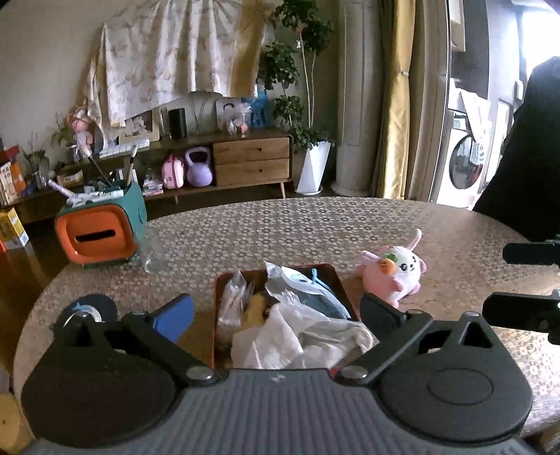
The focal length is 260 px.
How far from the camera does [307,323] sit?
28.8cm

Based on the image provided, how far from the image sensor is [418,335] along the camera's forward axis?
0.072 metres

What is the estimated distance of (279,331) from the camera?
0.884 feet

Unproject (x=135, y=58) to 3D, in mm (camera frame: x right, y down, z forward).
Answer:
(-947, -1170, 1274)

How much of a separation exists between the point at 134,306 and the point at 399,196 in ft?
5.818

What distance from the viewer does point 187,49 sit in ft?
4.368

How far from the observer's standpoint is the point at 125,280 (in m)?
0.449

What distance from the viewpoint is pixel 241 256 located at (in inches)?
20.57

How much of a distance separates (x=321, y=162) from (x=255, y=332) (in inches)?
66.74

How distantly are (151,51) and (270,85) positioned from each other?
2.829 feet

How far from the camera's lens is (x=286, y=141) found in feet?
5.376

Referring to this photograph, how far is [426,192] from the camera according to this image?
165.0 cm

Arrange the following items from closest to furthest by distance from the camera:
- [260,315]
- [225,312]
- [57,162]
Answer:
1. [225,312]
2. [260,315]
3. [57,162]

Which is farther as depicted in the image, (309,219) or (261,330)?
(309,219)

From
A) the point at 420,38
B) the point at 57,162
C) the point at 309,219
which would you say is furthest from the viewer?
the point at 57,162

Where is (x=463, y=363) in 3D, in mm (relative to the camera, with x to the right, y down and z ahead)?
(48, 33, 48)

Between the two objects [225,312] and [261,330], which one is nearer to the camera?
[261,330]

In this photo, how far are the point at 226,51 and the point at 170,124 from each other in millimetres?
644

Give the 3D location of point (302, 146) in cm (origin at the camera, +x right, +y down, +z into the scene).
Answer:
(16.3, -57.3, 166.9)

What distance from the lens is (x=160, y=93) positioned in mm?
1440

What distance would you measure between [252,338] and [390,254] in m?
0.234

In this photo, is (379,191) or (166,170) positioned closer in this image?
(166,170)

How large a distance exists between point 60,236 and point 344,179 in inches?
71.71
